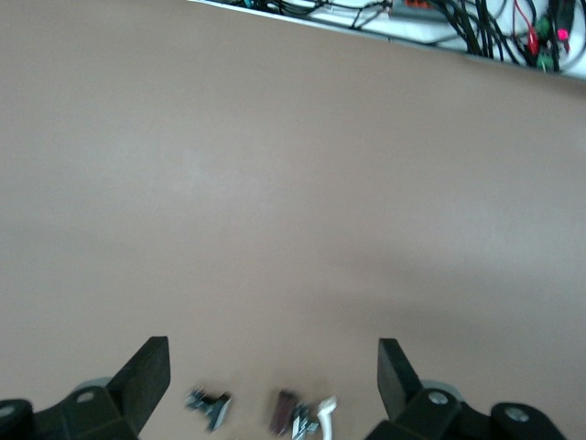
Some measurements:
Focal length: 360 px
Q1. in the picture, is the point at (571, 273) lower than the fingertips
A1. no

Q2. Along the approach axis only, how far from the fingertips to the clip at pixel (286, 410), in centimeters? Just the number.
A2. 36.4

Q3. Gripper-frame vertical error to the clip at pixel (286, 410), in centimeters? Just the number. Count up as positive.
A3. -26.0

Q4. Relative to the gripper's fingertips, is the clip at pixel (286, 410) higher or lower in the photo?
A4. lower

